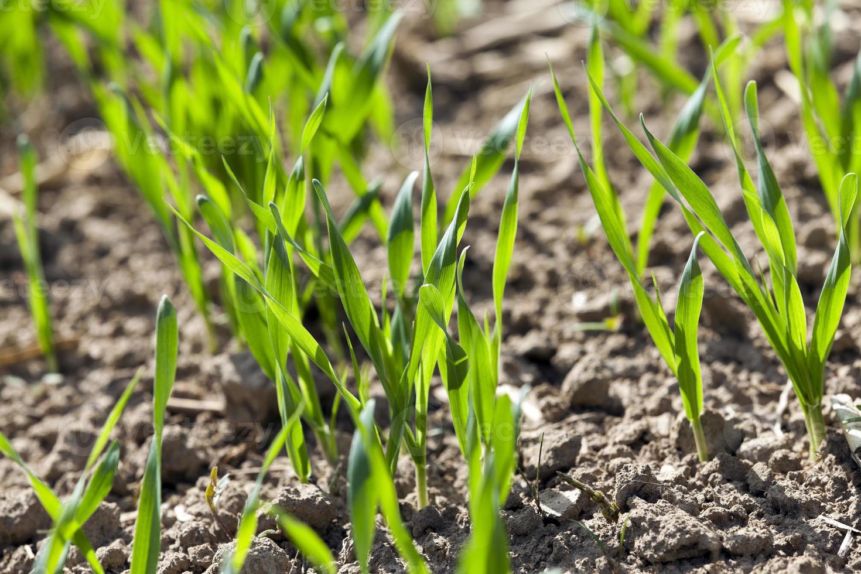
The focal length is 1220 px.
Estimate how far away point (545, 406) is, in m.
0.39
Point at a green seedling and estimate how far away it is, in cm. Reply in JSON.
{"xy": [648, 306], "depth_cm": 32.9}
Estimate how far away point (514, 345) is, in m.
0.42
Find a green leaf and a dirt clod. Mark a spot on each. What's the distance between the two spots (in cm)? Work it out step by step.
Green leaf: at (508, 222), depth ≈ 32.7 cm
Dirt clod: at (669, 533), depth ≈ 31.1 cm
Offset across the image ≈ 8.9 cm
Depth offset = 32.7 − 31.1 = 1.6 cm
Straight-line distance = √(offset across the image² + depth offset²) = √(8.9² + 1.6²) = 9.0 cm
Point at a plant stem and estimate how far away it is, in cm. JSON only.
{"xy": [815, 427], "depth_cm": 34.1}
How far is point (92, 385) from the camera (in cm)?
44.1
